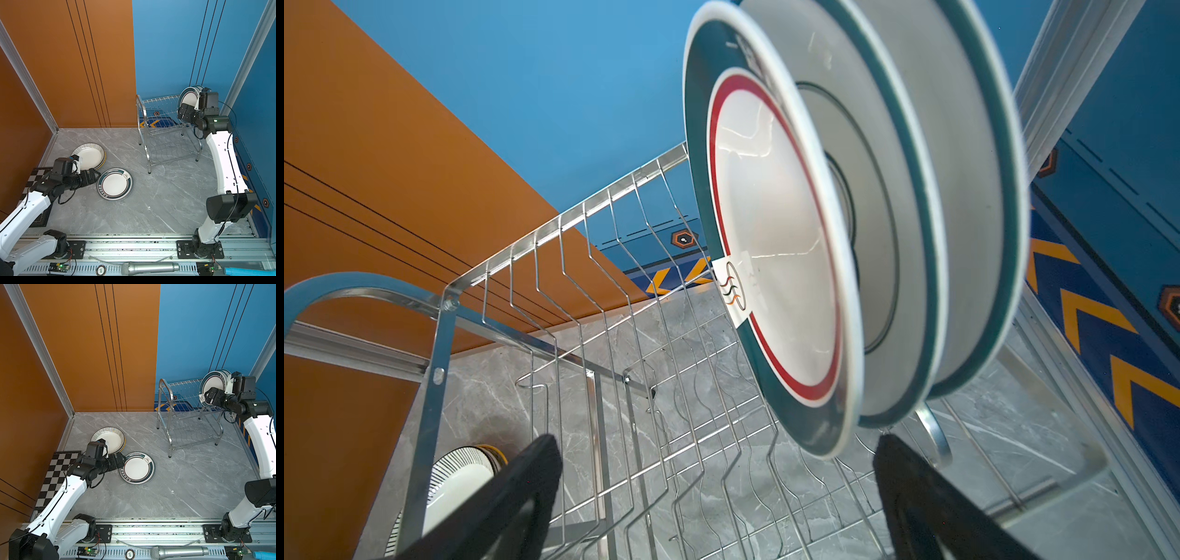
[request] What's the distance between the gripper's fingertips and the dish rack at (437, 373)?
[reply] 23.7 cm
